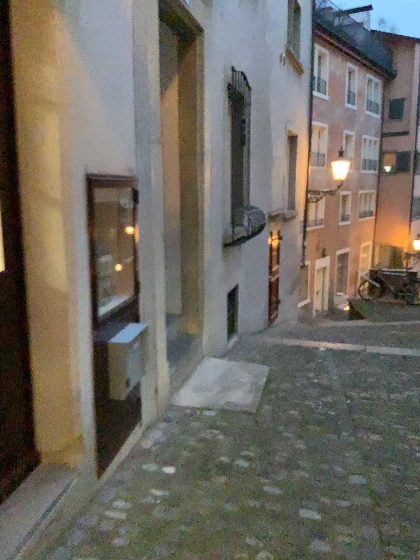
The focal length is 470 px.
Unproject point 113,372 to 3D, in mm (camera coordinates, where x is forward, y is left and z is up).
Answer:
(2406, 488, -501)

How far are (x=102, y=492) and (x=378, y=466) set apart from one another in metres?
1.59

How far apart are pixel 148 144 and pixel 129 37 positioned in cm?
64

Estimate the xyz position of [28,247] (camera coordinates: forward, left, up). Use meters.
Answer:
(1.94, 0.75, 0.11)

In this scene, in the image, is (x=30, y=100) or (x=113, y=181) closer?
(x=30, y=100)

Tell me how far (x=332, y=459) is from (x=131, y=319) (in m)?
1.46

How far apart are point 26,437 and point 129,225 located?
1.28m

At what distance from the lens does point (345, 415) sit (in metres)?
3.51

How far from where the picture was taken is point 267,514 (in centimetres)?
219

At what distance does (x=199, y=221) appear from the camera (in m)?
4.48

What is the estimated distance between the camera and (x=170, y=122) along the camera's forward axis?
403 cm

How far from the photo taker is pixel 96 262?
244 cm

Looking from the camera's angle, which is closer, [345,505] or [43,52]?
[43,52]

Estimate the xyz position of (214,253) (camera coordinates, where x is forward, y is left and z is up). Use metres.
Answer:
(4.86, -0.05, 0.21)

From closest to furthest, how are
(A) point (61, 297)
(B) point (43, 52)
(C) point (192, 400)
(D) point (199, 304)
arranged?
1. (B) point (43, 52)
2. (A) point (61, 297)
3. (C) point (192, 400)
4. (D) point (199, 304)

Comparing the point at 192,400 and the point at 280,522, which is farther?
the point at 192,400

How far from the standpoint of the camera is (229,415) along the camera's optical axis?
3363 millimetres

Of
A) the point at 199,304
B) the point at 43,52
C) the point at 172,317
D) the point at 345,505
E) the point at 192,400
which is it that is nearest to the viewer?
the point at 43,52

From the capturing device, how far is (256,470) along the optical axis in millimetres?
2611

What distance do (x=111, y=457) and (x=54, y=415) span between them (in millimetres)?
524

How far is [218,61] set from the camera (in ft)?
15.2

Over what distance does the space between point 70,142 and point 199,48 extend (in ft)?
9.16

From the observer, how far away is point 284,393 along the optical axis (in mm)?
3912
